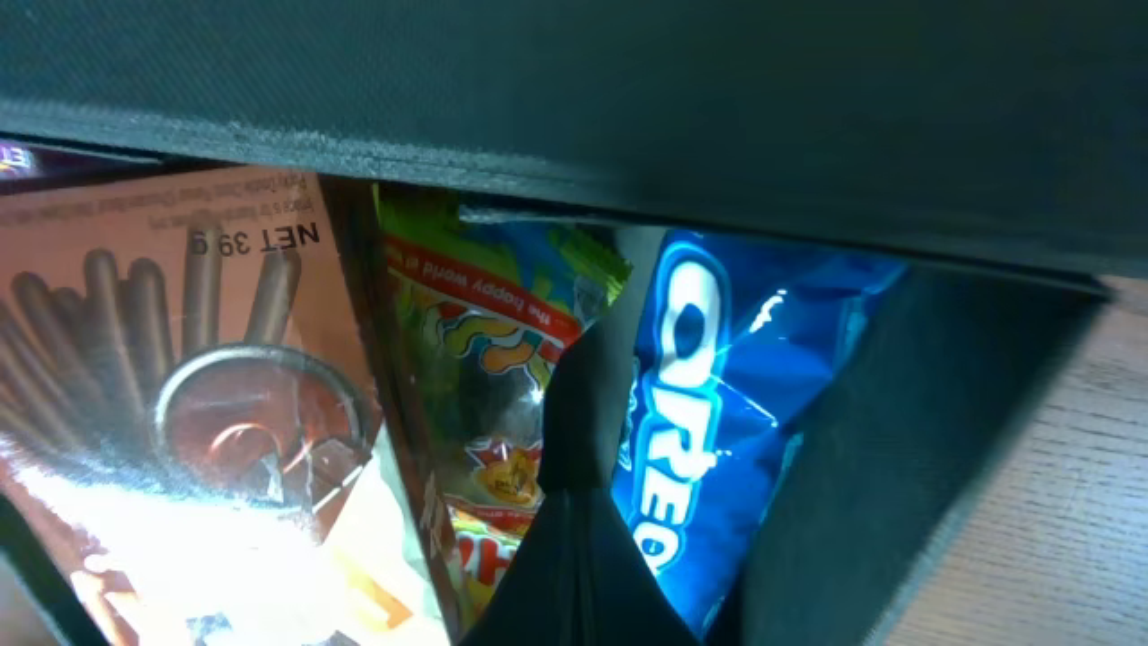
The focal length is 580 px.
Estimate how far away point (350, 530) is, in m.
0.107
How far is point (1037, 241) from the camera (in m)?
0.063
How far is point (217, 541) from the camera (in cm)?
10.8
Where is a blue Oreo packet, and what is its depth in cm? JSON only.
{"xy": [759, 305], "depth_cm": 11.5}
